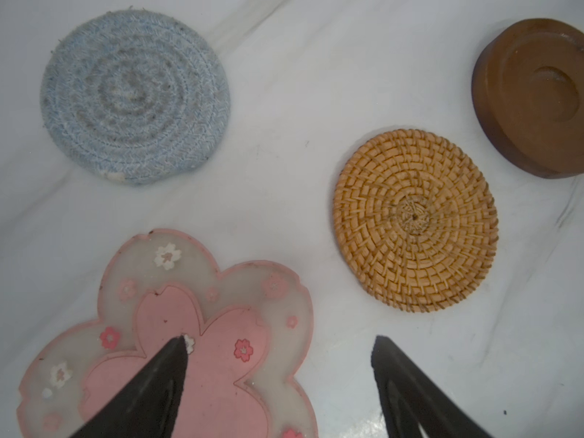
**Question:** The pink flower coaster seen at (221, 364): less than 90mm from camera?
**Answer:** no

**Question:** Measure the straight-line distance from the grey ringed coaster seen at (134, 103) to the pink flower coaster seen at (221, 364). Measure in millimetres.
**Answer:** approx. 152mm

**Question:** Along the viewing direction, how far away is point (242, 276) in millimetres?
**Answer:** approx. 141mm

**Question:** Which is closer: point (175, 333), point (455, 299)?
**Answer:** point (175, 333)

**Question:** What is the true 3D distance from point (242, 276) to point (175, 333) in millimetres?
**Answer:** approx. 45mm

**Question:** Quick one: depth of the grey ringed coaster seen at (134, 103) in millimetres?
**Answer:** approx. 145mm

